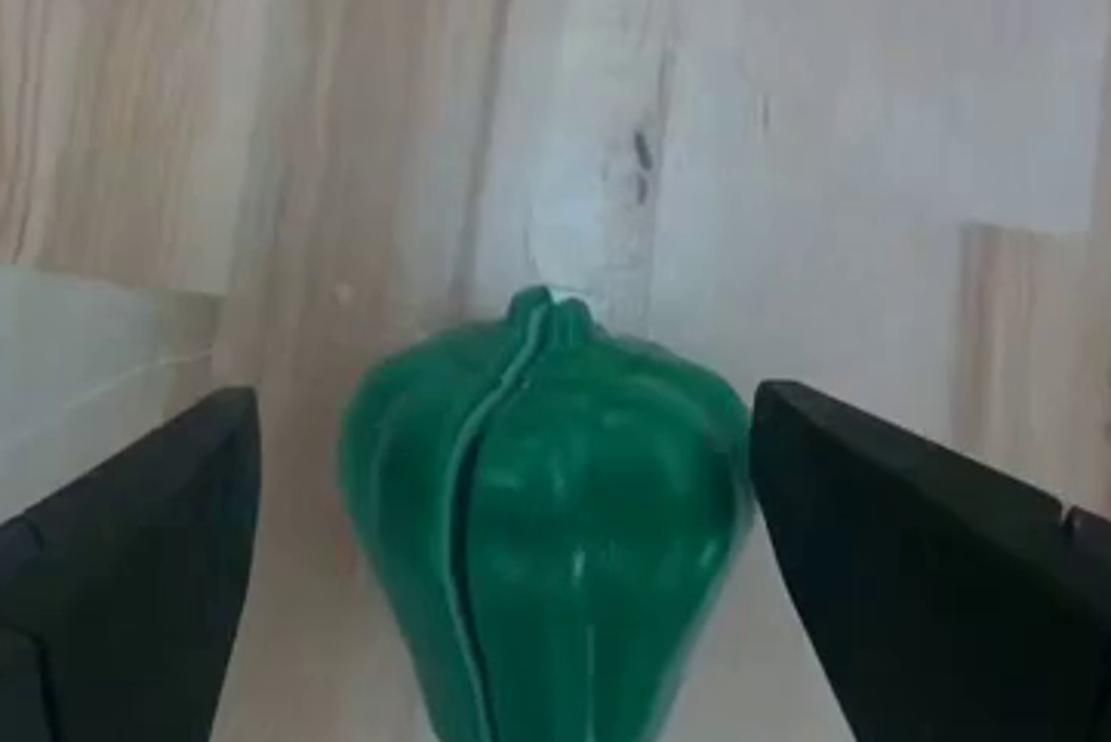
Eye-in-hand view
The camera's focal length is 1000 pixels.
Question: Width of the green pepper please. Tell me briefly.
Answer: I'd say 4.6 centimeters.

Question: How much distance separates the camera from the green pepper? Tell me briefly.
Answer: Around 10.8 centimeters.

